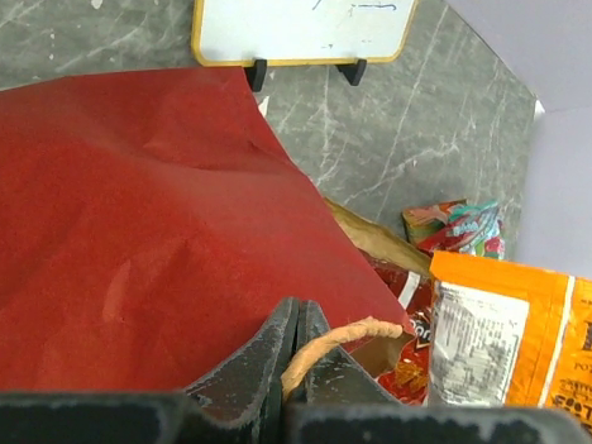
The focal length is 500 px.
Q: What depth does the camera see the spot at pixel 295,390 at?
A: 0.085 m
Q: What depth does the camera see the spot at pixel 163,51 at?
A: 0.451 m
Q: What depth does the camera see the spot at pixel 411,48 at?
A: 0.684 m
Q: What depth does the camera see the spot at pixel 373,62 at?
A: 0.598 m
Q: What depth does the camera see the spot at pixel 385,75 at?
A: 0.648 m
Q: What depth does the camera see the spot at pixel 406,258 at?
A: 0.588 m
